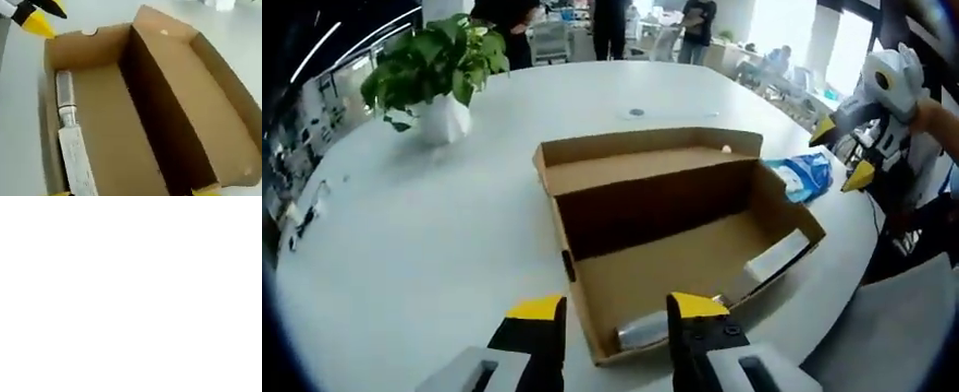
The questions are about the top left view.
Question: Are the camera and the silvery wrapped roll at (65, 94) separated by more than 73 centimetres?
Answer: no

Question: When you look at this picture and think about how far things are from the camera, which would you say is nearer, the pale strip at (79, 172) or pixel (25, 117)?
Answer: pale strip at (79, 172)

